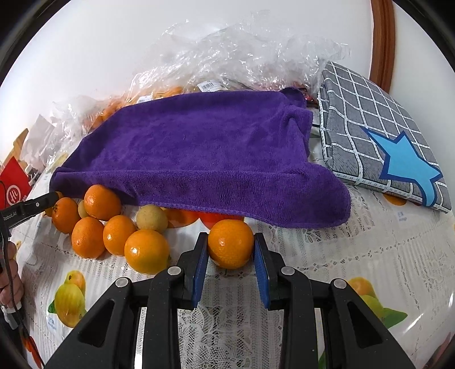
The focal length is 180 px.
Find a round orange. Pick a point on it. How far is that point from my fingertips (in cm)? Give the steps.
Where the fingertips would meet: pixel (231, 240), depth ≈ 12.9 cm
Round orange: pixel (230, 243), depth ≈ 10.3 cm
Ahead = object depth - fingertip depth = 10.3 - 12.9 = -2.6 cm
Right of the fingertips ≈ -0.1 cm
Down from the fingertips ≈ -0.6 cm
Distance = sqrt(ahead^2 + right^2 + down^2) = sqrt((-2.6)^2 + (-0.1)^2 + (-0.6)^2) = 2.7 cm
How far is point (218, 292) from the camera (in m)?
0.10
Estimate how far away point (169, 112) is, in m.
0.29
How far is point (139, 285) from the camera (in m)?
0.07
